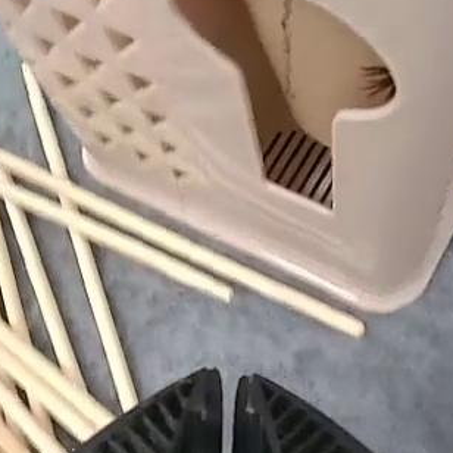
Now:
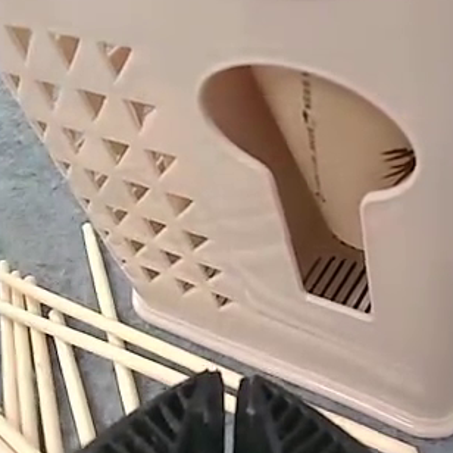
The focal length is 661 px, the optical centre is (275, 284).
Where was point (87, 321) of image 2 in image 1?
[37, 181]
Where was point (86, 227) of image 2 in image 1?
[25, 67]
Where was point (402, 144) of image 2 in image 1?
[382, 66]
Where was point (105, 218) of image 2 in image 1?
[53, 81]
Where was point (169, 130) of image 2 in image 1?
[130, 13]
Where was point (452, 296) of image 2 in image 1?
[413, 202]
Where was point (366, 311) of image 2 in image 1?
[327, 202]
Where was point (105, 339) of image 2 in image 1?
[57, 200]
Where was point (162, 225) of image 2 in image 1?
[118, 99]
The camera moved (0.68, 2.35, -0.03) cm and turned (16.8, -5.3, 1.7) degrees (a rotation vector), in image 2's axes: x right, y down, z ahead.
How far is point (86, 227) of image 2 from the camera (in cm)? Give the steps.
In image 1: (25, 67)
Lens distortion: small
With the camera's turn undone = (25, 67) rotated by (-16.8, 5.3, -1.7) degrees = (100, 277)
Disparity in y = 277 - 227 = 50 px
Pixels from centre = 277 - 284 = -7 px
Depth = (focal length * move down - pixels from centre * move ahead) / disparity = (661 * 2.35 - (-7) * (-0.03)) / 50 = (1553.35 - 0.21) / 50 = 1553.14 / 50 = 31.1 cm
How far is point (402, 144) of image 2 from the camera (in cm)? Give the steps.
In image 1: (382, 66)
Lens distortion: small
With the camera's turn undone = (382, 66) rotated by (-16.8, 5.3, -1.7) degrees = (436, 261)
Disparity in y = 261 - 144 = 117 px
Pixels from centre = 261 - 284 = -23 px
Depth = (focal length * move down - pixels from centre * move ahead) / disparity = (661 * 2.35 - (-23) * (-0.03)) / 117 = (1553.35 - 0.69) / 117 = 1552.66 / 117 = 13.3 cm
